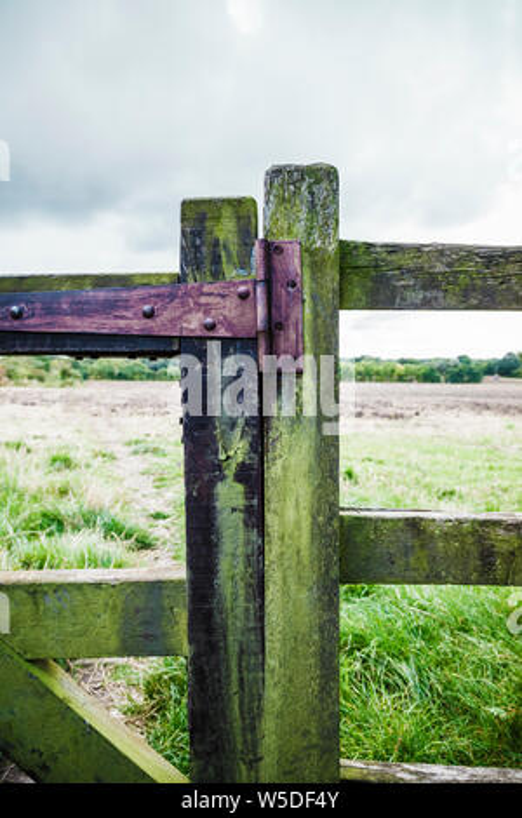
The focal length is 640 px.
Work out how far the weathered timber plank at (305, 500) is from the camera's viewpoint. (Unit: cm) Close to 94.2 cm.
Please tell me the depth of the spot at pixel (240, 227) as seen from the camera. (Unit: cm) Looks like 91.4 cm.
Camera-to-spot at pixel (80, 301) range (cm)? I'd estimate 90.1 cm.
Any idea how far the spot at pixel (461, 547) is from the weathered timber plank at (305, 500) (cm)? Best guess: 25.7 cm.
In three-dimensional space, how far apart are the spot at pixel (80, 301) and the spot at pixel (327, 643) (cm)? 62.3 cm or so.
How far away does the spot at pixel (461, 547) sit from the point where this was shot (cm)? 97.6 cm, roughly.
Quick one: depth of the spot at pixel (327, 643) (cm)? Maybe 96.4 cm.
